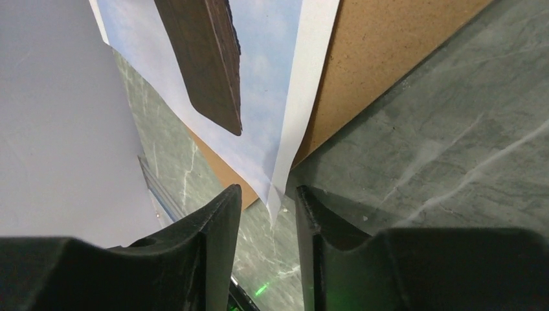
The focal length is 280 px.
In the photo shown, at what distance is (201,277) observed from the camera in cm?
7.7

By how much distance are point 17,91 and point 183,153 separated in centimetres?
20.9

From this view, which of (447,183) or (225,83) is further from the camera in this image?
(225,83)

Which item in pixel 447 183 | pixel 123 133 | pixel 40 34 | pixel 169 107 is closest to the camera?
pixel 447 183

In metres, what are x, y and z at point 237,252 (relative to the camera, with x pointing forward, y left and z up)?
(0.290, 0.044, -0.101)

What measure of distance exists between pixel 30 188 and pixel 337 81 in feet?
1.512

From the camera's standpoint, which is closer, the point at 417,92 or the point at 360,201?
the point at 417,92

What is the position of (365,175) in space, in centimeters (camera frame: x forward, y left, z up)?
(11.5, -3.5, -0.9)

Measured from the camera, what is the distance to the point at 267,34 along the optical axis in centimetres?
11.9

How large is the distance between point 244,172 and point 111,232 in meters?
0.464

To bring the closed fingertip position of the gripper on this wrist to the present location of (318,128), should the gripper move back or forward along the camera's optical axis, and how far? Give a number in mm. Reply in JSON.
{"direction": "back", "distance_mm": 31}

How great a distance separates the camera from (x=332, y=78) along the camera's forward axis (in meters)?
0.103

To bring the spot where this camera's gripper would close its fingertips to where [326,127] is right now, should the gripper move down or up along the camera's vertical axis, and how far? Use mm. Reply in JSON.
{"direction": "up", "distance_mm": 30}

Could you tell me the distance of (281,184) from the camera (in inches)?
6.10

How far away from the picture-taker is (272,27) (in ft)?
0.378

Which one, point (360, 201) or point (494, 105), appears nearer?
point (494, 105)

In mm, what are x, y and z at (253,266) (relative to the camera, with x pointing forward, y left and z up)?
(269, 25, -108)

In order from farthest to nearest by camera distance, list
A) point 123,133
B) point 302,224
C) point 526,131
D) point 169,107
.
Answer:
point 123,133, point 169,107, point 302,224, point 526,131

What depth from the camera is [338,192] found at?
5.17 inches

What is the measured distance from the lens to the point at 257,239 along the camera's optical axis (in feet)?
0.761

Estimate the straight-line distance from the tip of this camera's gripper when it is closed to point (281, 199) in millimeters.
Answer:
21

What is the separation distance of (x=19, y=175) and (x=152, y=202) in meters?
0.215

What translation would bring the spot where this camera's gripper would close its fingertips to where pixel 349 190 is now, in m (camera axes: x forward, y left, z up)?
(-0.024, -0.037, 0.003)

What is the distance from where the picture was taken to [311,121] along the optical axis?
12.0 cm

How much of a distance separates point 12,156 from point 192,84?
12.41 inches

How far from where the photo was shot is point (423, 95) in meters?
0.084

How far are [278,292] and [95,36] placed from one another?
0.352 meters
